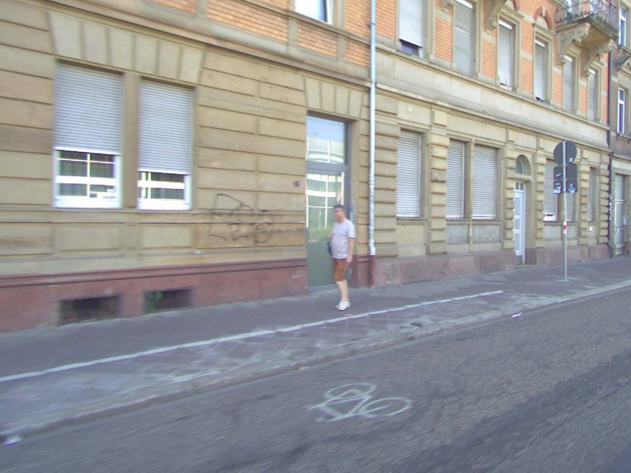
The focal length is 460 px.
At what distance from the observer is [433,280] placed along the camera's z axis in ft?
34.2

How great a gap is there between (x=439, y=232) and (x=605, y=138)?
35.2 ft

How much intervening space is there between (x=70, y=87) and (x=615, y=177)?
19.1 m

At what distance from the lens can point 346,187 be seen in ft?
31.2

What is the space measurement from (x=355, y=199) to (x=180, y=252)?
3790 millimetres

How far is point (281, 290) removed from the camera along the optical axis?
27.1 ft

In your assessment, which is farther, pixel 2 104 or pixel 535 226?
pixel 535 226

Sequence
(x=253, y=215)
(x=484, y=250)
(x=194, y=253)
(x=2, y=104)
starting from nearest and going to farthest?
(x=2, y=104), (x=194, y=253), (x=253, y=215), (x=484, y=250)

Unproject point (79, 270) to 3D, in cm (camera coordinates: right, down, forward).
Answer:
(-314, 43, 634)

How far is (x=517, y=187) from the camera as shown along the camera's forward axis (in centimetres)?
1388

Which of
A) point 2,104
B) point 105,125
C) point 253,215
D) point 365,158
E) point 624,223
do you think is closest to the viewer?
point 2,104

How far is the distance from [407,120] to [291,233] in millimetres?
3983

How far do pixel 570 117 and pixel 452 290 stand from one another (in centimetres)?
963

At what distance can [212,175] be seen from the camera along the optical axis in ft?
24.4

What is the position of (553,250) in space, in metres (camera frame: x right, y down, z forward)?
(7.62, 0.42, 14.58)

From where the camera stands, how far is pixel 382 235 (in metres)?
9.79

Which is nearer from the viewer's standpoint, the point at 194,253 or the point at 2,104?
the point at 2,104

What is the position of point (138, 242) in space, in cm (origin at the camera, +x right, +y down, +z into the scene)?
(-255, 8, 682)

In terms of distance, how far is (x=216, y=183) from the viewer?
7.51 meters

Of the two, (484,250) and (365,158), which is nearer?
(365,158)

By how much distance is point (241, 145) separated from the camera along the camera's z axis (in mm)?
7747

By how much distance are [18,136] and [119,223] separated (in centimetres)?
158

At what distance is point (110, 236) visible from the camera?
21.5 feet
